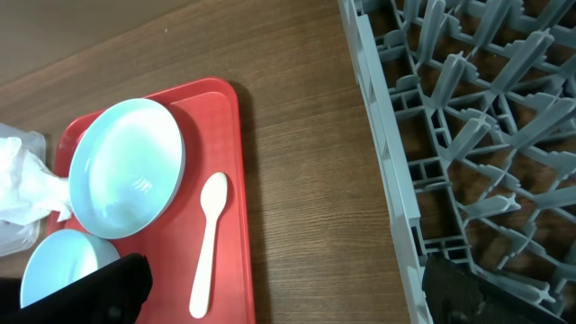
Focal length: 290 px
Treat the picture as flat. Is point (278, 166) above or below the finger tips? above
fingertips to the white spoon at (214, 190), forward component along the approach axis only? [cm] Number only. 21.9
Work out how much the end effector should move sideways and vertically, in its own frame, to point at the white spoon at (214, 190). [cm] left by 8.2, down by 9.8
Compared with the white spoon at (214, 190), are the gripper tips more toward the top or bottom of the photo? bottom
